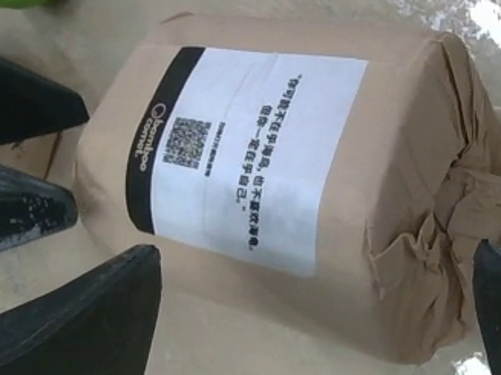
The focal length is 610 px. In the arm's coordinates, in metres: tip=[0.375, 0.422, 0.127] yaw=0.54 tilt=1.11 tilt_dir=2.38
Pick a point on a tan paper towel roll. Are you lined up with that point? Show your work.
Tan paper towel roll: pixel (313, 173)
Spot straight below the gripper: (320, 256)
Gap right in the image ≈ -0.002 m
Gap up in the image ≈ 0.021 m
Image right, in the arm's axes = (cos(yaw), sin(yaw)) = (cos(0.54), sin(0.54)) = (0.858, 0.514)
Image up, in the arm's axes = (-sin(yaw), cos(yaw)) = (-0.514, 0.858)
Move = gap right × image right + gap up × image up = -0.002 × (0.858, 0.514) + 0.021 × (-0.514, 0.858) = (-0.013, 0.017) m
New position = tip + move = (0.375, 0.422) + (-0.013, 0.017) = (0.362, 0.439) m
Length of the move = √((-0.013)² + 0.017²) = 0.021 m
Lined up (within 0.02 m)? 0.021 ≥ 0.02, so no
